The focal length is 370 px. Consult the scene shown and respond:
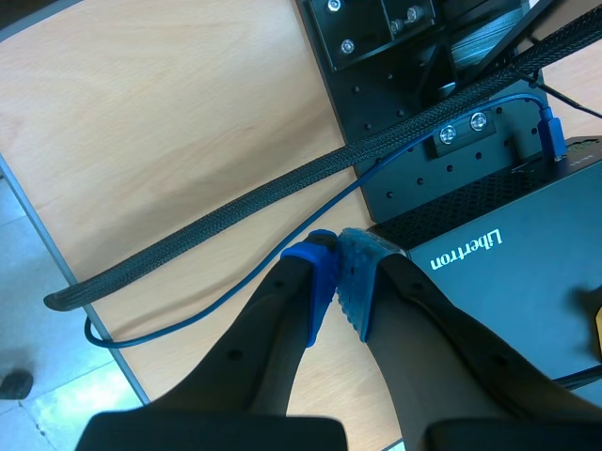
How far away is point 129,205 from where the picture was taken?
0.921 ft

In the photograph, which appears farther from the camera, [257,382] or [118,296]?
[118,296]

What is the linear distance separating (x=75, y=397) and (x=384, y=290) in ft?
4.105

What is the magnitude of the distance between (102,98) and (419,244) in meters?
0.247

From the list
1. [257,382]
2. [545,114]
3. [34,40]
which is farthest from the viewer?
[545,114]

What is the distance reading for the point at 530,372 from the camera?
0.065 metres

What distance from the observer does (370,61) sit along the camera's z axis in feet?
0.956

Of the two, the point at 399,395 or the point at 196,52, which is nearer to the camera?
the point at 399,395

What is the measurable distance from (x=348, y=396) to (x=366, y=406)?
0.077 ft

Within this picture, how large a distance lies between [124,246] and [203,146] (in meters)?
0.099

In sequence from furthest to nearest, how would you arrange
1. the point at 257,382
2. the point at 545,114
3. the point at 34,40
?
the point at 545,114 > the point at 34,40 > the point at 257,382

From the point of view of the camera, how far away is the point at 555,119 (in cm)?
30.1

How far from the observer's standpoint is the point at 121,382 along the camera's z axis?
1.063m

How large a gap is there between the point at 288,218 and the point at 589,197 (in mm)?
230

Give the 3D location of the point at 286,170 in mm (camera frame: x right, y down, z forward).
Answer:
(-14, -51, 302)

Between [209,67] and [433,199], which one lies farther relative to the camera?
[433,199]

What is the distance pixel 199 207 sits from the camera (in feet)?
0.960

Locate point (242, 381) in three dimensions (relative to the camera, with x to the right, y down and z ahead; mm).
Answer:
(-11, 26, 64)

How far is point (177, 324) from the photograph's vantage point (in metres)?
0.299

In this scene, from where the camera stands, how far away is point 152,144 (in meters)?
0.276

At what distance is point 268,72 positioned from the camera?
28.5 cm

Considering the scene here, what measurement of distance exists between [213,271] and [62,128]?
0.494ft

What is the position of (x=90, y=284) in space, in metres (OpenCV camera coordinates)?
(-0.154, 0.037, 0.265)
